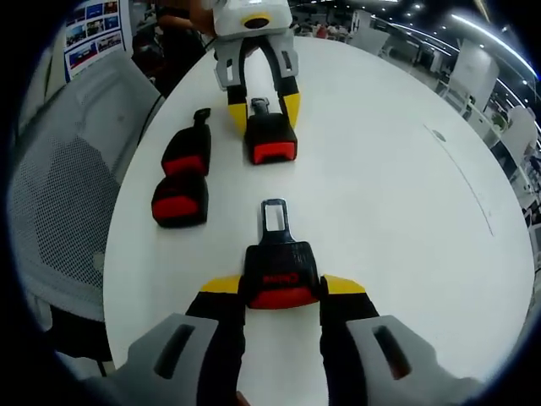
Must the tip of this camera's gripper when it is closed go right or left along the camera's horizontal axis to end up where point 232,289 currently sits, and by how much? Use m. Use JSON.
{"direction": "left", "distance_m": 0.028}

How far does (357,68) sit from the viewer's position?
45.1cm

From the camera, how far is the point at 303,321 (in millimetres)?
113

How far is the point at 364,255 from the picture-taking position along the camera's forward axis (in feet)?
0.475

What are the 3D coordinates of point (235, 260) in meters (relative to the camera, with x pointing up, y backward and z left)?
(-0.047, -0.139, 0.033)

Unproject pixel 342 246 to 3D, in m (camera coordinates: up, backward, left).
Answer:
(-0.039, -0.149, -0.060)

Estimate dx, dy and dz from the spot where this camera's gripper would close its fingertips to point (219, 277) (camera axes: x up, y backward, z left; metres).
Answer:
(0.002, -0.004, 0.049)

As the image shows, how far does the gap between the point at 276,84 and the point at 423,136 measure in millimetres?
342

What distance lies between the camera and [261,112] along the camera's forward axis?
23.7cm

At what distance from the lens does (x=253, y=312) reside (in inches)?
4.58

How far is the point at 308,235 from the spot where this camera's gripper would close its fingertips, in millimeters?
50

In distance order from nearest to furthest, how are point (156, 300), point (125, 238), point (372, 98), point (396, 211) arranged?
point (156, 300) → point (125, 238) → point (396, 211) → point (372, 98)

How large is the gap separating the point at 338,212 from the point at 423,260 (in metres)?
0.119

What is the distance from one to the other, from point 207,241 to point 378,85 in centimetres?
56.8

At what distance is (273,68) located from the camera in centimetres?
16.4

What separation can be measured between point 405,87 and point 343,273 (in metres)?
0.709

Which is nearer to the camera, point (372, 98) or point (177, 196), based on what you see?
point (177, 196)

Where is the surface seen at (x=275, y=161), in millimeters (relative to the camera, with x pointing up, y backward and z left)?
(45, -193, 0)

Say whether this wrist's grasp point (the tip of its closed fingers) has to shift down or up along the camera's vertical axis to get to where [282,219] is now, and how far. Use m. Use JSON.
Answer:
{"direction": "up", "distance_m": 0.047}

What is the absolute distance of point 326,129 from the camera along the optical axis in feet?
0.807

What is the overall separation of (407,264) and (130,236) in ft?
0.941

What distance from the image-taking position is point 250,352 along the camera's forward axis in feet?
0.321

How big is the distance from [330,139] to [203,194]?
0.602 feet

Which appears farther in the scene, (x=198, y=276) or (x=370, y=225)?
(x=370, y=225)

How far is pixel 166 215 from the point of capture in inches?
5.14

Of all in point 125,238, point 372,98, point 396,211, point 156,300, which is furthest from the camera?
point 372,98

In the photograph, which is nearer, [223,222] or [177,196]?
[177,196]
